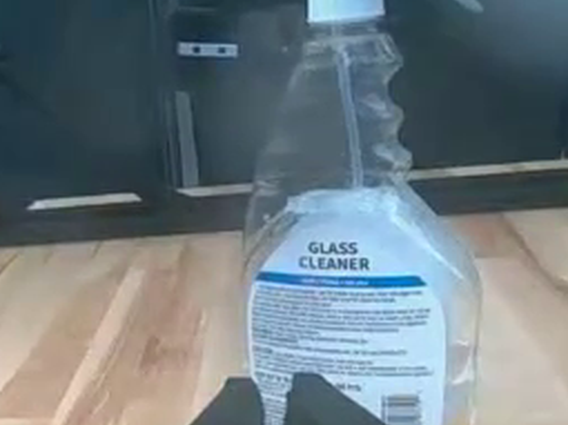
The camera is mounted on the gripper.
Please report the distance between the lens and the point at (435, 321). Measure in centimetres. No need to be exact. That's 33 centimetres.
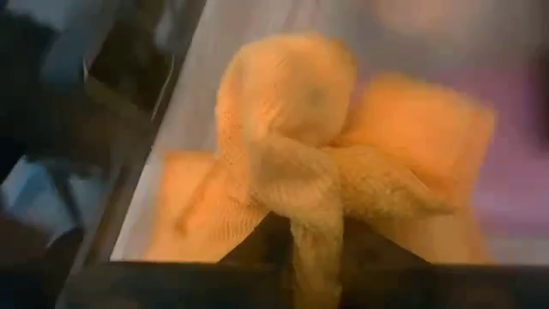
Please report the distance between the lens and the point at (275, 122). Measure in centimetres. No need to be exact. That's 11 centimetres.
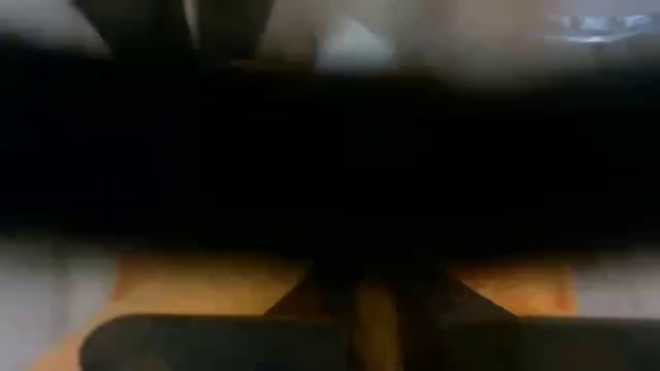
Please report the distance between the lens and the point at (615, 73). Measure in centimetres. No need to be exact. That's 14 centimetres.
